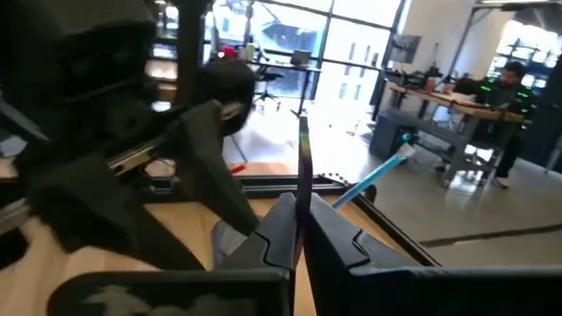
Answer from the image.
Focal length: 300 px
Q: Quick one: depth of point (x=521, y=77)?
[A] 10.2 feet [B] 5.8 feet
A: [A]
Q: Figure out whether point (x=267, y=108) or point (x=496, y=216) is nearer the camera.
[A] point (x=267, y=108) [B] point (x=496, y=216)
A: [B]
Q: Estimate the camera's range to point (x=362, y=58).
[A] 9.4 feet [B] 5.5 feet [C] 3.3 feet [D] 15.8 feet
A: [D]
